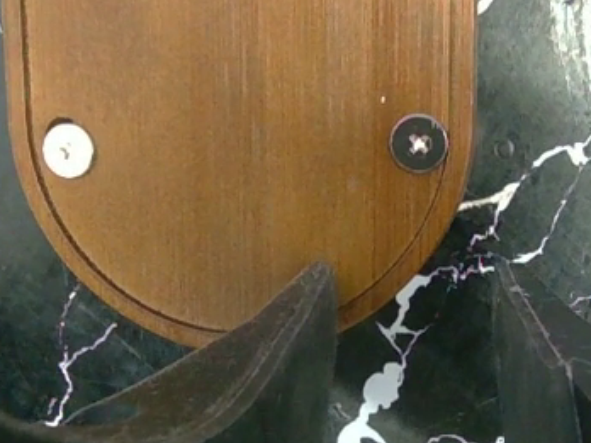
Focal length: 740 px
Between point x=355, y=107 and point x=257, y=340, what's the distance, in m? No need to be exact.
0.06 m
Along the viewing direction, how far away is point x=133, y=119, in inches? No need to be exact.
6 in
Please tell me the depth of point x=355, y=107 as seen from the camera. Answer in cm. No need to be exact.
15 cm
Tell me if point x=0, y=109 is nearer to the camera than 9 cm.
No
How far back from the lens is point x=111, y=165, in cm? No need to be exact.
17 cm
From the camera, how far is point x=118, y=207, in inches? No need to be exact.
7 in
